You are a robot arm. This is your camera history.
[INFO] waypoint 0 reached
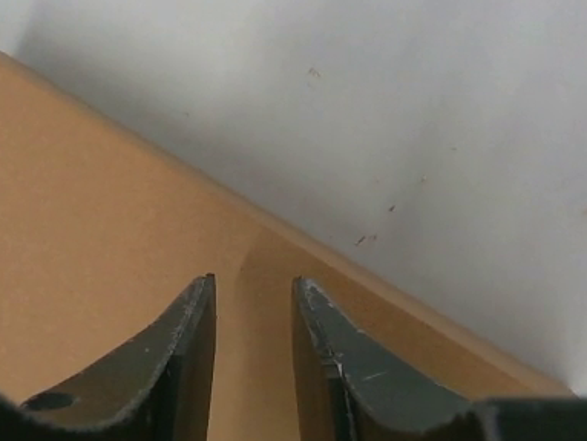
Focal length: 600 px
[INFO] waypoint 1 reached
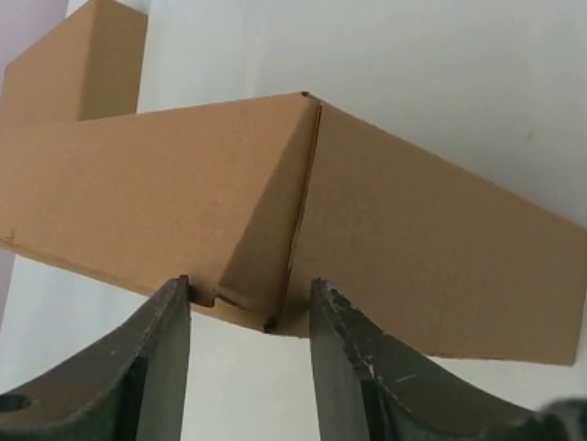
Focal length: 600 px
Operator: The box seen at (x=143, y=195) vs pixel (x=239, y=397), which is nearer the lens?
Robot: the box seen at (x=143, y=195)
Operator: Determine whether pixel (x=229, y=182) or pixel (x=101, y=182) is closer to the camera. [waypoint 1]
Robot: pixel (x=229, y=182)
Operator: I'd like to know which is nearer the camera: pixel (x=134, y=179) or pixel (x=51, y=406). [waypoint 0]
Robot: pixel (x=51, y=406)
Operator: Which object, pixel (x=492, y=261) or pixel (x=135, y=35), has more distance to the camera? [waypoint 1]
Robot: pixel (x=135, y=35)
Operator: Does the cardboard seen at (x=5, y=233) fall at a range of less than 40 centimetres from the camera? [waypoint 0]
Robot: yes
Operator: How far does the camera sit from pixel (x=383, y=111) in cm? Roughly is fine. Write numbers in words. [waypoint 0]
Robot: twenty-two centimetres
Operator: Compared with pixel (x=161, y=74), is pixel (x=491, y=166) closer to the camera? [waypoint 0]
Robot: yes
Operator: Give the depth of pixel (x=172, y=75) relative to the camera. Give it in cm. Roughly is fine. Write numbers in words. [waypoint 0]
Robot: twenty-five centimetres
